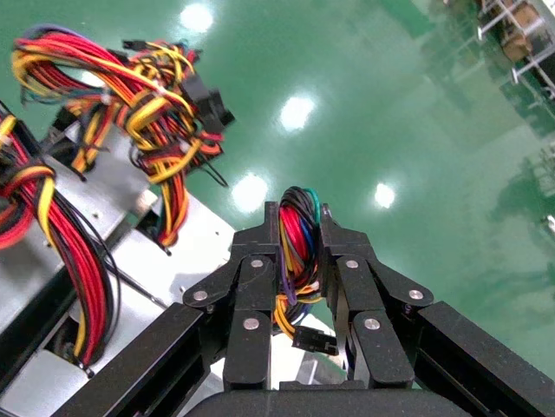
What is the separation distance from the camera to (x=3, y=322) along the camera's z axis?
190mm

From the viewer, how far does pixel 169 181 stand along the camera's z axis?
9.53 inches

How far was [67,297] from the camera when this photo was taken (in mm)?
214

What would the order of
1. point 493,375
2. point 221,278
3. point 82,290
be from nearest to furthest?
point 493,375, point 221,278, point 82,290

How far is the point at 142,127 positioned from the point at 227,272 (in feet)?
0.49

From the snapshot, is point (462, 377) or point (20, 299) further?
point (20, 299)

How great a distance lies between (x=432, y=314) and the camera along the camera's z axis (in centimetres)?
9.1

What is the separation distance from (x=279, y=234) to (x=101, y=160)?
0.18 metres

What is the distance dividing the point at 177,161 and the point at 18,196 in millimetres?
89

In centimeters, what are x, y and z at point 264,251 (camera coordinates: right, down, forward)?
(-0.4, 1.4, 12.0)

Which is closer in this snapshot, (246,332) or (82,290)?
(246,332)

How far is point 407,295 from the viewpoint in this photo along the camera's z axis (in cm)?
9.7

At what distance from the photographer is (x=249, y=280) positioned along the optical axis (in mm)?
103

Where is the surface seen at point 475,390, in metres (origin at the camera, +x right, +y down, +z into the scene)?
(0.042, 0.039, 0.080)

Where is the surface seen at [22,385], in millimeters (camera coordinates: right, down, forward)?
(-123, 85, 178)

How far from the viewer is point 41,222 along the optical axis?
0.19 m

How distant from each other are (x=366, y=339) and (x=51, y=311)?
0.19 meters

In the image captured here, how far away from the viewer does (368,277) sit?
0.10 meters

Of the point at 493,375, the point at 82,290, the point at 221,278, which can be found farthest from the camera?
the point at 82,290

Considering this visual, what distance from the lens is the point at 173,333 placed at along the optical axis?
0.09m

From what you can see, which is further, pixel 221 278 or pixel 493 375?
pixel 221 278

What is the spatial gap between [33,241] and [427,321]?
0.22m

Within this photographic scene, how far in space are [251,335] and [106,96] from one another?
0.21m
